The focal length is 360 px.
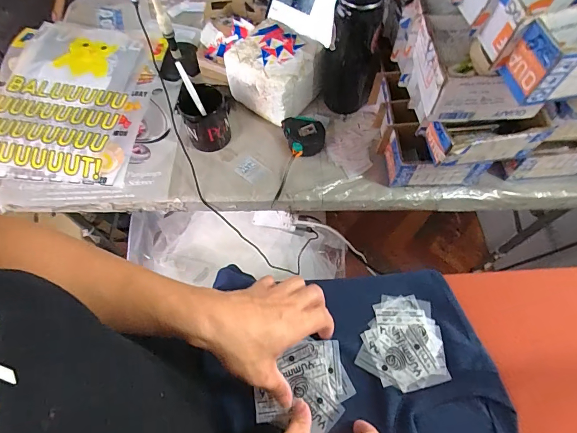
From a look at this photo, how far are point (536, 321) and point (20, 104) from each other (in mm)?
944

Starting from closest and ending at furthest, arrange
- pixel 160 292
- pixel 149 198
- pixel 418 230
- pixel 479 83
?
pixel 160 292 < pixel 479 83 < pixel 149 198 < pixel 418 230

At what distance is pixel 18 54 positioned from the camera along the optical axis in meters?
0.81

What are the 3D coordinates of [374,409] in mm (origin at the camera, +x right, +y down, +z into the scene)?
(90, 201, 375)

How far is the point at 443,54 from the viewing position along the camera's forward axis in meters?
0.53

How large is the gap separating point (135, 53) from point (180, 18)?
0.22 m

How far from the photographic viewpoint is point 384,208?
2.152 feet

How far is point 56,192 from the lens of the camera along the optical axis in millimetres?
665

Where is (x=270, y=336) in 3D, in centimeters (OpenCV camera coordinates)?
(-1.7, 11.0, 32.9)

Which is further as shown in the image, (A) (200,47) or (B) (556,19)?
(A) (200,47)

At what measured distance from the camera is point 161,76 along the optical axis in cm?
79.6

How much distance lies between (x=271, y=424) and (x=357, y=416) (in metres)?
0.09

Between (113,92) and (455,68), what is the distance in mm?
625

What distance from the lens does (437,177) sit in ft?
2.05

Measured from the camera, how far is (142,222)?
0.93 m

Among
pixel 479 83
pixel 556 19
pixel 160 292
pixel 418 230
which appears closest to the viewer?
pixel 160 292

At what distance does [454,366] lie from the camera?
0.39 meters

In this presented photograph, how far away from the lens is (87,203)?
659 mm

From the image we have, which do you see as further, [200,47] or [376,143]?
[200,47]

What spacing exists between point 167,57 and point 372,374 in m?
0.77

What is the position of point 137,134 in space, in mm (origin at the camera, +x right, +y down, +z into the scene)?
(-305, -166, 731)

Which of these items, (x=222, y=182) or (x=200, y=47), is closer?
(x=222, y=182)
